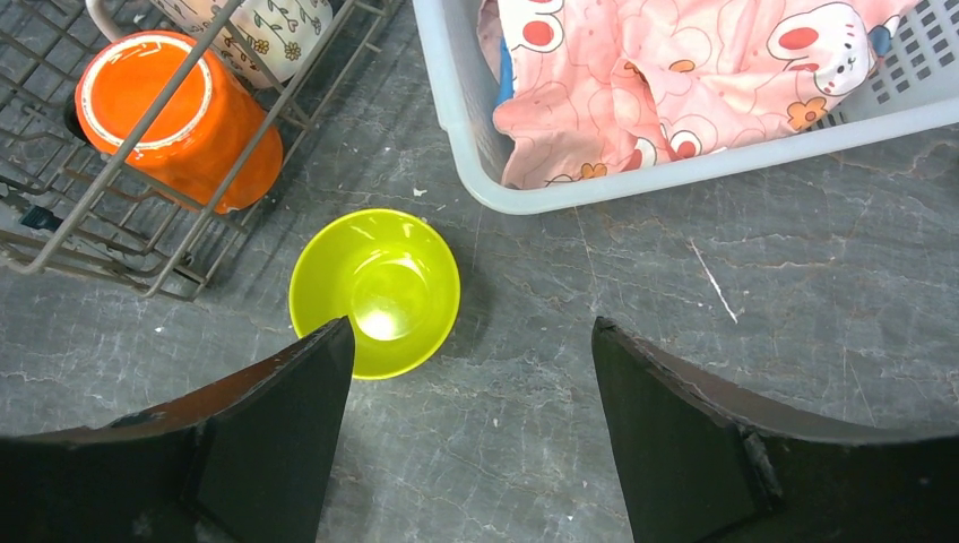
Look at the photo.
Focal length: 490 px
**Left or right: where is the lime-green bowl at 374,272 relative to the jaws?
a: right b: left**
b

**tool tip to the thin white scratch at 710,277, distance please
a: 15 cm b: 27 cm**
b

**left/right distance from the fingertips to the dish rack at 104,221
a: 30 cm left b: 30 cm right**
a

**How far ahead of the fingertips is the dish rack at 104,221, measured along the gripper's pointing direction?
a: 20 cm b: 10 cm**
a

